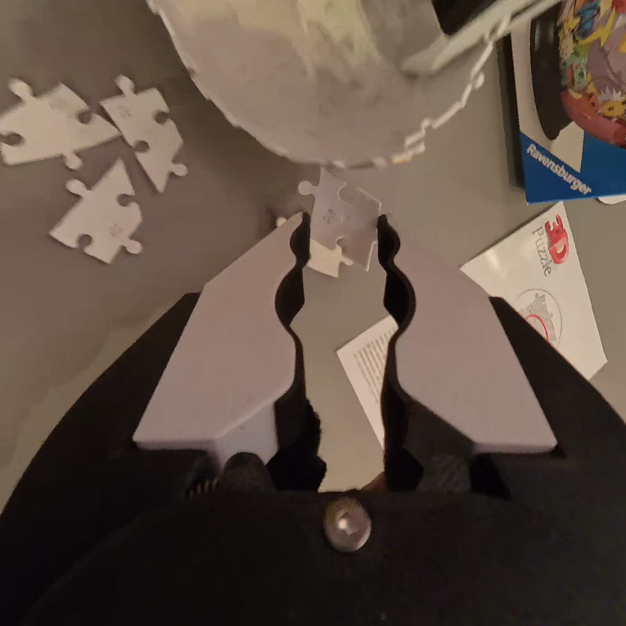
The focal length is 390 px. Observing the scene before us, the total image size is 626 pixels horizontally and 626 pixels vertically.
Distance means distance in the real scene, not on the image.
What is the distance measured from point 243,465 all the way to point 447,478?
0.031 metres

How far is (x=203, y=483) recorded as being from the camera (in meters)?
0.068

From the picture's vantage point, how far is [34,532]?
0.060 meters

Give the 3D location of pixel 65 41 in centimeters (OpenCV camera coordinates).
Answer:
(-9.9, -11.0, 15.1)

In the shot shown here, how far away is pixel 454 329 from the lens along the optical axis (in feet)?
0.274

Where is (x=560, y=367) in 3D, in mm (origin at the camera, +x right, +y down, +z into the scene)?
(49, 10, 75)

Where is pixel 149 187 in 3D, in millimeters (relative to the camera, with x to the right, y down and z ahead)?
(-72, -58, 174)

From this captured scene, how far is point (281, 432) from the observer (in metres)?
0.077

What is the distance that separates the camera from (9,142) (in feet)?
0.505

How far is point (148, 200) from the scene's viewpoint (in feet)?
0.574

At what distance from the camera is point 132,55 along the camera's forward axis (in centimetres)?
16.0

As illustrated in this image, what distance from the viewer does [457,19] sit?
0.110 metres

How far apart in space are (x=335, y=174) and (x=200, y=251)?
80mm

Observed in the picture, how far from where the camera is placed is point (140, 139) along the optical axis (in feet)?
0.548
